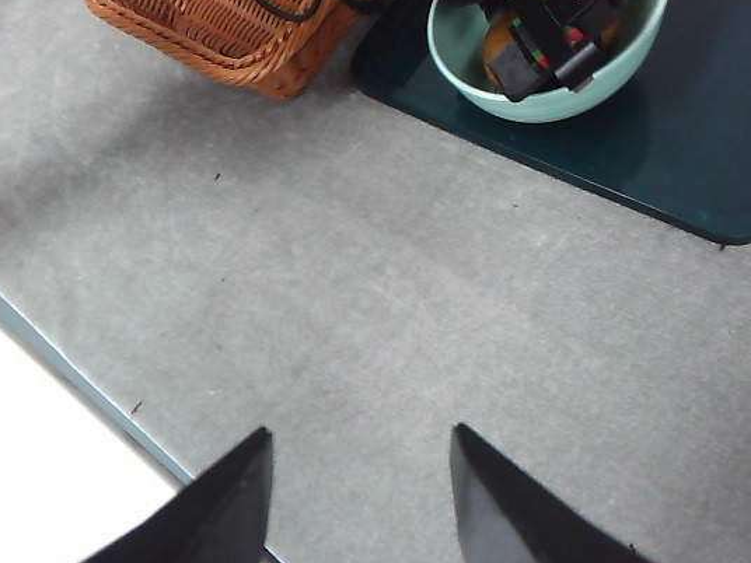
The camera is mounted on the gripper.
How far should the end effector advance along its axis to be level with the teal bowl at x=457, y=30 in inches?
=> ~11.1 inches
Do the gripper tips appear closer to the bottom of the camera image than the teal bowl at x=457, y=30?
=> yes
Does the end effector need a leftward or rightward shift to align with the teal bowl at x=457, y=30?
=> right
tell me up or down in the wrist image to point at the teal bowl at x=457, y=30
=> up
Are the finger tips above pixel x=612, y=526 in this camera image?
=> yes
